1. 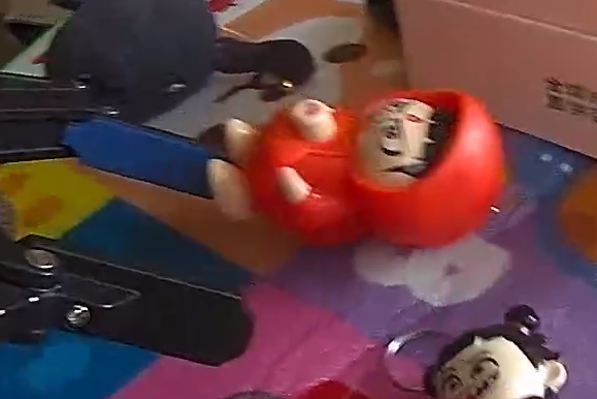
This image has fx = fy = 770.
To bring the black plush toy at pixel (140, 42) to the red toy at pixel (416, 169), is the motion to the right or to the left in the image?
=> right
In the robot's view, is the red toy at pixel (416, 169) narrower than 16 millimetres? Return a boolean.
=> false
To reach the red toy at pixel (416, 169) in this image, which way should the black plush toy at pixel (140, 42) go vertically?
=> down
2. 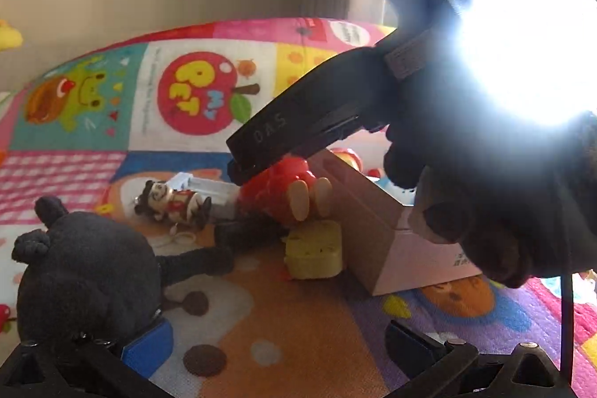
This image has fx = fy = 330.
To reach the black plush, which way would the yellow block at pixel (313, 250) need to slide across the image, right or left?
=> left
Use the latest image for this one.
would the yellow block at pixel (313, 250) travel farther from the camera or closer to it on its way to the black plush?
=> closer
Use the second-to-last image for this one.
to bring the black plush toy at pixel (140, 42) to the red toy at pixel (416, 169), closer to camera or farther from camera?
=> closer
